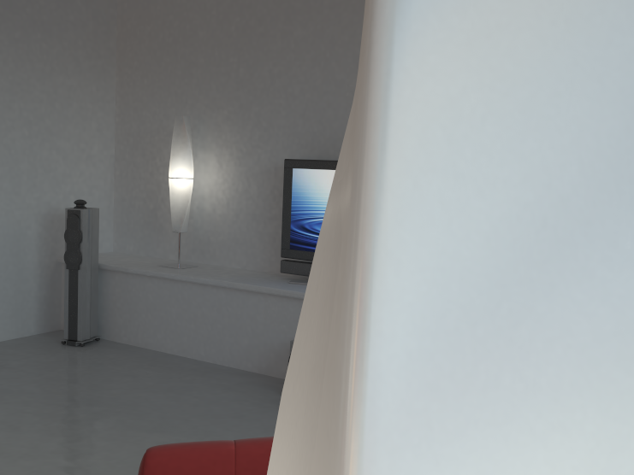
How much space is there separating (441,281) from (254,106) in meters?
5.98

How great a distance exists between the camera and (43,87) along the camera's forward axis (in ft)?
20.5

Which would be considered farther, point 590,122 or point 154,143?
point 154,143

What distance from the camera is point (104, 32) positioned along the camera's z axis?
22.2ft

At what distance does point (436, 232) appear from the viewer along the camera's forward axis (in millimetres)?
288

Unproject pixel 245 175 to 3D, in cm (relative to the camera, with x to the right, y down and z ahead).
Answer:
(-58, -51, 622)

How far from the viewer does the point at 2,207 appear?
6018mm

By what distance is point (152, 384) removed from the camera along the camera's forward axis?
5.11 meters

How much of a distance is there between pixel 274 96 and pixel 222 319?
1.82 m

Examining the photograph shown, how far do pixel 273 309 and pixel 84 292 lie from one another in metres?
1.68

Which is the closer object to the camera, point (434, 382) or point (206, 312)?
point (434, 382)

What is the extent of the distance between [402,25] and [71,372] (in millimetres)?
5437

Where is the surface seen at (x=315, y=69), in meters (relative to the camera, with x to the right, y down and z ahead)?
(-0.01, -1.29, 5.82)

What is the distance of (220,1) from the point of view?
246 inches

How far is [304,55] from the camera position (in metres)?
5.86

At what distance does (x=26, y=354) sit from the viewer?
226 inches

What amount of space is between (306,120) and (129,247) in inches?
87.0

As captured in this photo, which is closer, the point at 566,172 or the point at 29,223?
the point at 566,172

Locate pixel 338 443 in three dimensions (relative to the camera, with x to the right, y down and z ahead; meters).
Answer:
(0.01, 0.08, 0.29)

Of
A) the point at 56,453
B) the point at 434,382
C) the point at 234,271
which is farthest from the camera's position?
the point at 234,271

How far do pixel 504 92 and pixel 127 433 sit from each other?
4.20 m

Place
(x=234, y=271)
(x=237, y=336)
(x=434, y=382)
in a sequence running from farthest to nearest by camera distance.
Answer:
(x=234, y=271)
(x=237, y=336)
(x=434, y=382)

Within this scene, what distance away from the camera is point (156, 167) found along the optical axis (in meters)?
6.73
